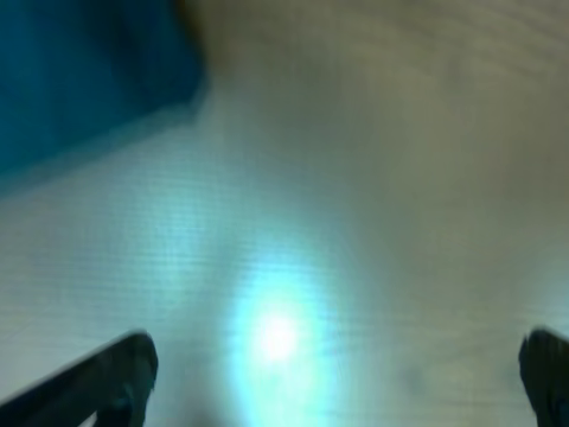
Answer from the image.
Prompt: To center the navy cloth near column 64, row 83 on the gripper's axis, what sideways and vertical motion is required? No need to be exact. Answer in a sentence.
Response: You'd move 13 centimetres left and 5 centimetres up.

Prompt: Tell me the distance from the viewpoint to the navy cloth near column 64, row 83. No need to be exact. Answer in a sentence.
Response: I'd estimate 18 centimetres.

